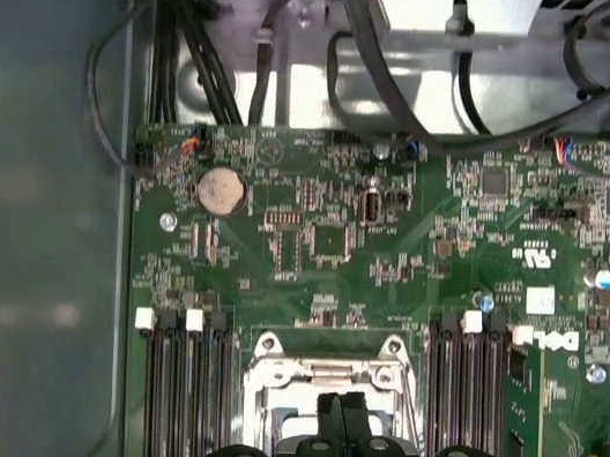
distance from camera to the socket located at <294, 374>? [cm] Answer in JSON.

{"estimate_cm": 20.0}

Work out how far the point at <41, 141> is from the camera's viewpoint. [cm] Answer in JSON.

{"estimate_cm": 13.9}

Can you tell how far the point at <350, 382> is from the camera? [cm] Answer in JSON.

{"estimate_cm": 20.0}

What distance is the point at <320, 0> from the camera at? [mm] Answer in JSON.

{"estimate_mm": 214}

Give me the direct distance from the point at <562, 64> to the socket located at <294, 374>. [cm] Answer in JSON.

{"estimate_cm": 19.7}

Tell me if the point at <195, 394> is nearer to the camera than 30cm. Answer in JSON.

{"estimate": true}

